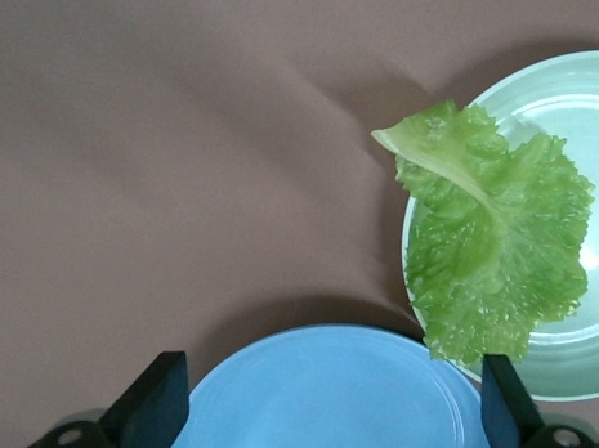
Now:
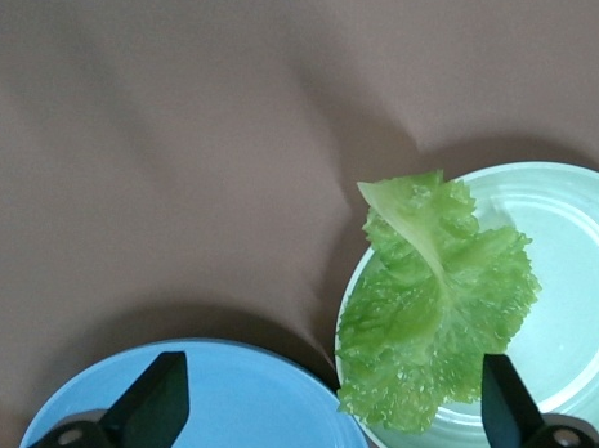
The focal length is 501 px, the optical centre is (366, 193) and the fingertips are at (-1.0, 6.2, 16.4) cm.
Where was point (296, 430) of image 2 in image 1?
[404, 393]
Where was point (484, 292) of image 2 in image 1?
[538, 206]
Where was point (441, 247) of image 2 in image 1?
[477, 174]
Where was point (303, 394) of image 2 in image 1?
[398, 357]
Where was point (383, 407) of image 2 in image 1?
[475, 345]
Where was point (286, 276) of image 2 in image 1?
[345, 251]
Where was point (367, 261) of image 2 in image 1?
[413, 211]
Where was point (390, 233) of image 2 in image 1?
[423, 175]
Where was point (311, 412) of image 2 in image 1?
[411, 372]
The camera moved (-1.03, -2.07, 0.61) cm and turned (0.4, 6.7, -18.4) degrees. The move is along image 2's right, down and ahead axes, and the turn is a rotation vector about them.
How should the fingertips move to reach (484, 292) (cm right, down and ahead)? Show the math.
Match in image 1: (538, 206)
Lens distortion: small
With the camera's turn undone = (538, 206) rotated by (-0.4, -6.7, 18.4) degrees = (463, 252)
Parallax in y = 252 - 292 = -40 px
Pixels from centre = 252 - 193 = 59 px
Depth = (focal length · move down - pixels from centre · move ahead) / parallax = (501 · (-2.07) - 59 · 0.61) / (-40) = (-1037.07 - 35.99) / (-40) = -1073.06 / (-40) = 26.8 cm
Right of the camera = (x - centre x) · depth / focal length = (484 - 366) · 26.8 / 501 = 6.3 cm
Down from the camera = (y - centre y) · depth / focal length = (292 - 193) · 26.8 / 501 = 5.3 cm
From the fingertips = (right, down, depth) - fingertips = (6.3, 5.3, 26.8) - (-1.0, 6.2, 16.4) = (7.3, -0.9, 10.4) cm
Between the fingers? no
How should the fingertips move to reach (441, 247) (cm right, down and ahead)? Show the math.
Match in image 1: (477, 174)
Lens distortion: small
With the camera's turn undone = (477, 174) rotated by (-0.4, -6.7, 18.4) degrees = (418, 204)
Parallax in y = 204 - 247 = -43 px
Pixels from centre = 204 - 193 = 11 px
Depth = (focal length · move down - pixels from centre · move ahead) / parallax = (501 · (-2.07) - 11 · 0.61) / (-43) = (-1037.07 - 6.71) / (-43) = -1043.78 / (-43) = 24.3 cm
Right of the camera = (x - centre x) · depth / focal length = (441 - 366) · 24.3 / 501 = 3.6 cm
Down from the camera = (y - centre y) · depth / focal length = (247 - 193) · 24.3 / 501 = 2.6 cm
From the fingertips = (right, down, depth) - fingertips = (3.6, 2.6, 24.3) - (-1.0, 6.2, 16.4) = (4.6, -3.6, 7.9) cm
Between the fingers? no
